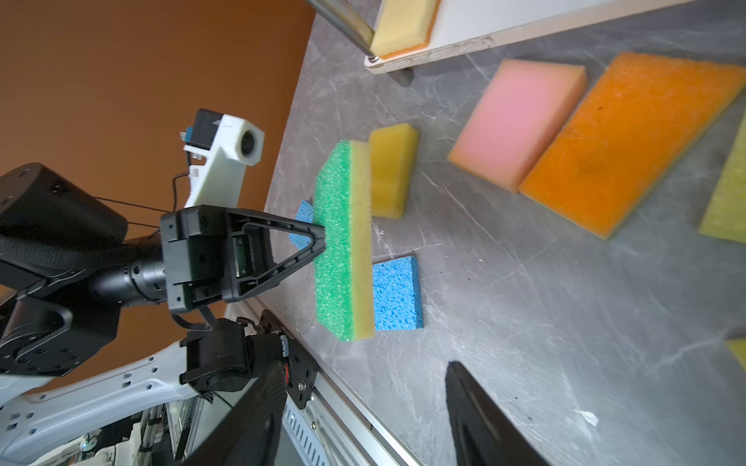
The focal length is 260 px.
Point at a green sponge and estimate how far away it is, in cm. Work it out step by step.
Position in the image: (345, 314)
Edge pixels: (340, 142), (346, 340)
Size in pixels = √((346 − 340)² + (340 − 142)²) = 198 px
True size ≈ 11.5 cm
Depth = focal length × true size ÷ size in pixels = 260 × 11.5 ÷ 198 = 15.1 cm
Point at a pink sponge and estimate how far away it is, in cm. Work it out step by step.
Position in the image: (532, 96)
Edge pixels: (483, 94), (554, 136)
Size in pixels = √((554 − 483)² + (136 − 94)²) = 82 px
True size ≈ 7.5 cm
Depth = focal length × true size ÷ size in pixels = 260 × 7.5 ÷ 82 = 23.8 cm
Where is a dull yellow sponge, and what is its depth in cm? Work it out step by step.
Position in the image: (392, 143)
Edge pixels: (385, 216), (395, 125)
Size in pixels = √((395 − 385)² + (216 − 125)²) = 92 px
True size ≈ 11.2 cm
Depth = focal length × true size ÷ size in pixels = 260 × 11.2 ÷ 92 = 31.7 cm
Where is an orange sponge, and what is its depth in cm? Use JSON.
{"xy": [656, 99], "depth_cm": 17.6}
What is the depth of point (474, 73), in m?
0.301
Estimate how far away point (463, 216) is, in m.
0.280
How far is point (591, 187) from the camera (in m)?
0.192
